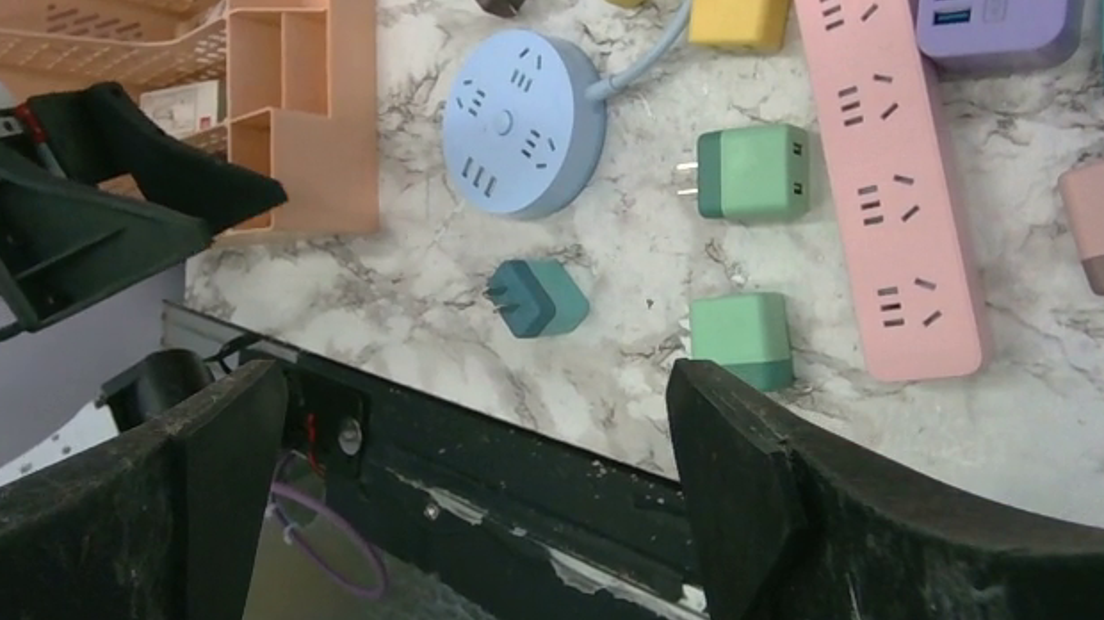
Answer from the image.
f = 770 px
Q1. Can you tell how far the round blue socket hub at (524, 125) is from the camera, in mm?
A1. about 442 millimetres

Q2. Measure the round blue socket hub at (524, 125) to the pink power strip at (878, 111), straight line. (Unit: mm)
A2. about 194 millimetres

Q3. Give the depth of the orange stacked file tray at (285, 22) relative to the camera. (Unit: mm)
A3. about 561 millimetres

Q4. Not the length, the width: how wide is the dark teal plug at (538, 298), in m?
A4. about 0.049 metres

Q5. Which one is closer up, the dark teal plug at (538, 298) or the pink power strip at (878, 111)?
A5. the pink power strip

